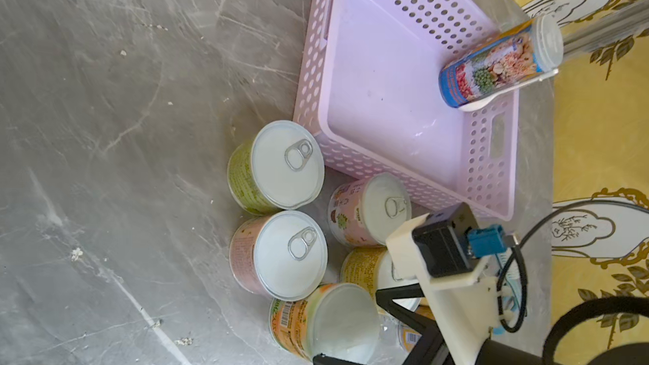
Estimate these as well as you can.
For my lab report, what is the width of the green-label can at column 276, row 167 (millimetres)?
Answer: 91 mm
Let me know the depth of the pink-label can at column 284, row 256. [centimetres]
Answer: 29.1 cm
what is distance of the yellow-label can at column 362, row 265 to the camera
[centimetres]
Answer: 37.0 cm
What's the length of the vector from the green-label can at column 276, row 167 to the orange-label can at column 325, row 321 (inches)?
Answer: 5.2 in
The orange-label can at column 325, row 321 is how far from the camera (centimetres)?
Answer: 28.4 cm
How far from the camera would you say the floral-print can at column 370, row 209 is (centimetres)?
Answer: 35.0 cm
